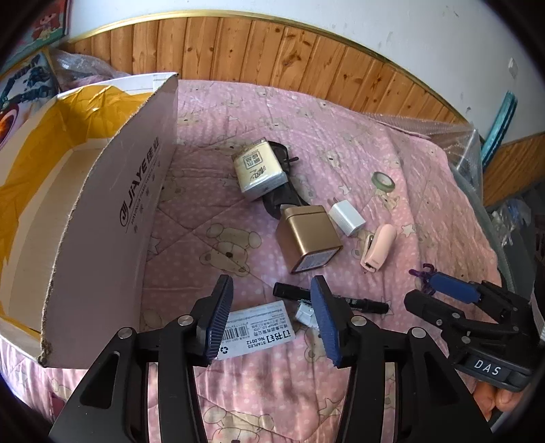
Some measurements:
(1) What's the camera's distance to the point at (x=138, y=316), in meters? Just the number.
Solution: 0.141
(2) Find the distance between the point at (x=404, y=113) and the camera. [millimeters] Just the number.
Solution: 546
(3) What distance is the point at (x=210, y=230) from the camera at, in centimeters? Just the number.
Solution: 21.4
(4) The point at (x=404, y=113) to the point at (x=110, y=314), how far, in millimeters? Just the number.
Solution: 852
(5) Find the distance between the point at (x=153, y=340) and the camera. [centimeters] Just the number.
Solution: 6.6
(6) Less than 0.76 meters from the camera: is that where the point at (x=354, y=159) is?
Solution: Yes
